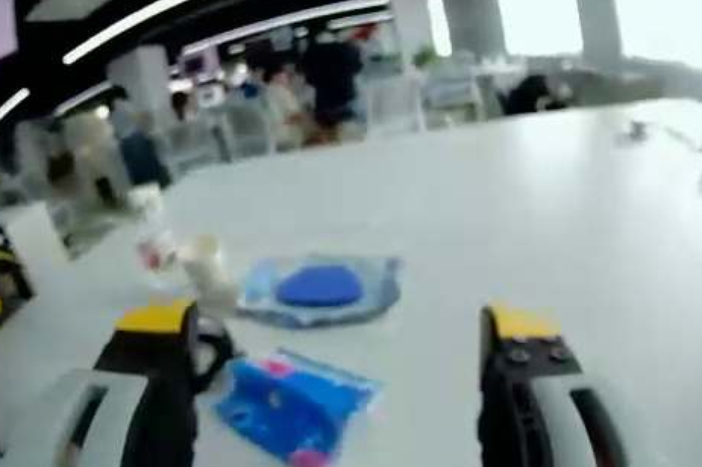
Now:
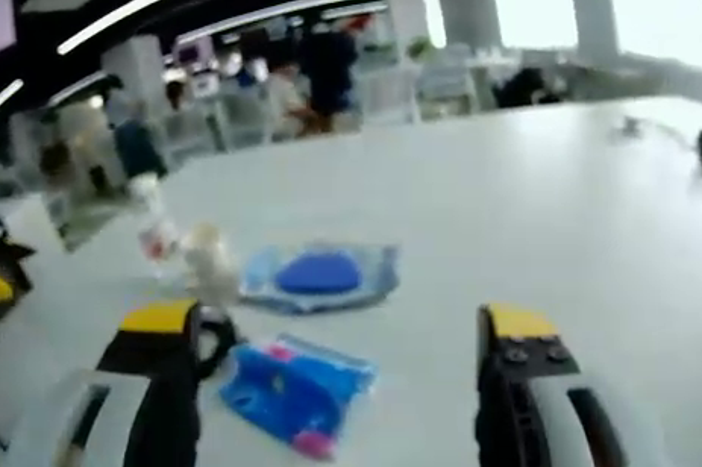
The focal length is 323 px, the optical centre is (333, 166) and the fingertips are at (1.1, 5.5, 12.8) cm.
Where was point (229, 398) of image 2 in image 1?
[225, 412]
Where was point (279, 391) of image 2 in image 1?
[276, 407]
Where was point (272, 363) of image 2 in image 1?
[268, 379]
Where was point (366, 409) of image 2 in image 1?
[364, 427]
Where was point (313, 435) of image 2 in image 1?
[309, 453]
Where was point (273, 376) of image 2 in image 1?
[270, 392]
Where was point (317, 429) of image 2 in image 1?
[313, 447]
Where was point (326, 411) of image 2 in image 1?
[323, 429]
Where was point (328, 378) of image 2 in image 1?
[325, 395]
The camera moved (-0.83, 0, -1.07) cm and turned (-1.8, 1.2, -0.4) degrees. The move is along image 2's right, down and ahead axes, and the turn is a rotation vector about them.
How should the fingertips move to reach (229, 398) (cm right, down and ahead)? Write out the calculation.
Match in image 1: (225, 412)
Lens distortion: too large to triangulate
Estimated depth ≈ 24.4 cm
Right of the camera ≈ -10.1 cm
Down from the camera ≈ 22.6 cm
Offset = (right, down, depth) − fingertips = (-10.1, 22.6, 24.4) − (1.1, 5.5, 12.8) = (-11.2, 17.1, 11.6) cm
Would closing now pinch that exact spot? no
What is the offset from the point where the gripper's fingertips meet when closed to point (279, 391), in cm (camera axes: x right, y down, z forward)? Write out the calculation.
Match in image 1: (276, 407)
Lens distortion: too large to triangulate
Estimated depth ≈ 24.8 cm
Right of the camera ≈ -5.1 cm
Down from the camera ≈ 21.3 cm
Offset = (right, down, depth) − fingertips = (-5.1, 21.3, 24.8) − (1.1, 5.5, 12.8) = (-6.2, 15.8, 12.0) cm
Would closing now pinch that exact spot? no
